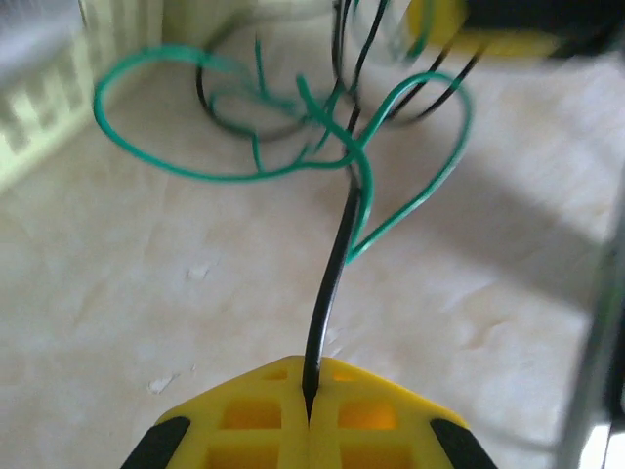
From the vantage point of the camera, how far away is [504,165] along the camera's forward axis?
0.281 metres

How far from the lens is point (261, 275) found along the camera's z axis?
0.194 meters

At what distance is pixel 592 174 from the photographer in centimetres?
31.3

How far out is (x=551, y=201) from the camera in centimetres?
28.4

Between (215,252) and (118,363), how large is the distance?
0.064 m

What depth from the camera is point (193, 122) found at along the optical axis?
0.689 feet

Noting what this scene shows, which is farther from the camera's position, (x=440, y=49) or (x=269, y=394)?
(x=440, y=49)

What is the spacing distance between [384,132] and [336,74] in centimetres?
5.1

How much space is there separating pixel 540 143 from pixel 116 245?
12.34 inches

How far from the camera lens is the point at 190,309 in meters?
0.177

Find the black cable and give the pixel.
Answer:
(337, 249)

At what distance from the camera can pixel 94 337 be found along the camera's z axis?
0.161 metres

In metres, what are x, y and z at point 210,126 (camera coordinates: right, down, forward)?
(-0.053, -0.062, 0.212)

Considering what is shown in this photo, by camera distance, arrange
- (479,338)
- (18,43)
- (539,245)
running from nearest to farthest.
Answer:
1. (18,43)
2. (479,338)
3. (539,245)

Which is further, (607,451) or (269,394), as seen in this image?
(607,451)

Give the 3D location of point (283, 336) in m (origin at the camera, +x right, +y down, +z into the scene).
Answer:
(-0.011, 0.048, 0.187)

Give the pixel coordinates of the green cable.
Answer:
(226,176)

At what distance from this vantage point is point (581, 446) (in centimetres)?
22.0

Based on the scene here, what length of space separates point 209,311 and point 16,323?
0.077 m
